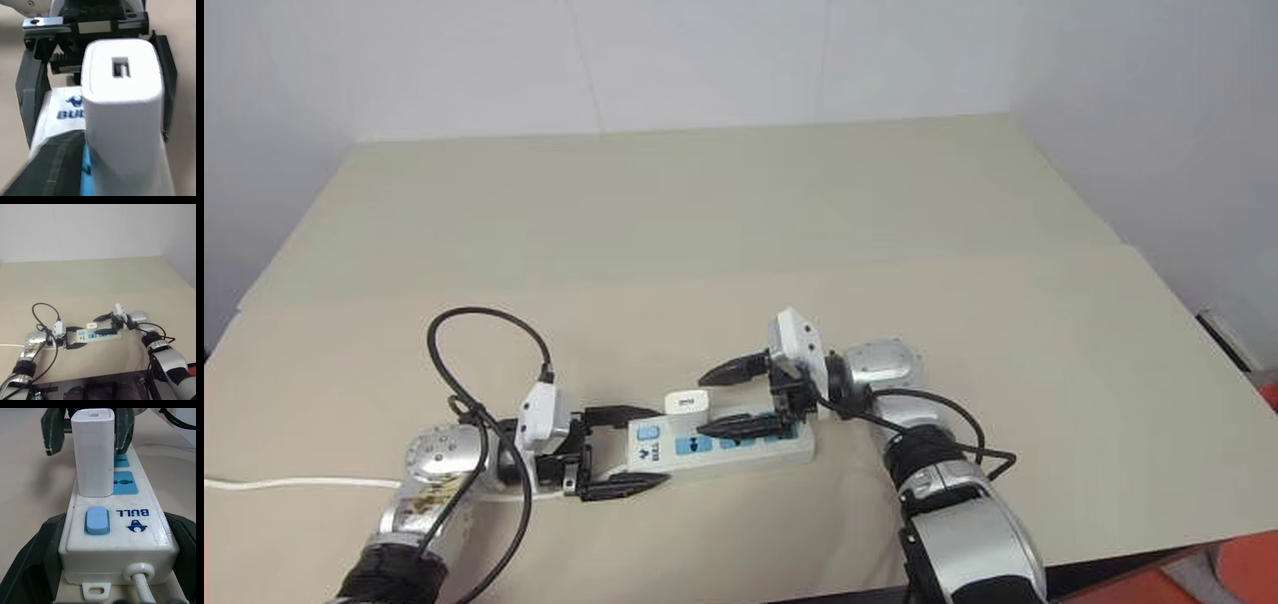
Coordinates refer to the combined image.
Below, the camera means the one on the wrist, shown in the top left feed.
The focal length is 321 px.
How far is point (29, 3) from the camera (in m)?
0.282
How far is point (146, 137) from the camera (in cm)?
10.0
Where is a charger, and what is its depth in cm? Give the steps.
Pixel: (118, 108)
Opposite edges: (85, 127), (162, 120)
Span in pixels = √((162 - 85)² + (127 - 120)²) = 77 px
Actual span ≈ 2.4 cm
Depth = focal length · actual span / span in pixels = 321 · 2.4 / 77 = 10.0 cm
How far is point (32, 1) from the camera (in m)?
0.280
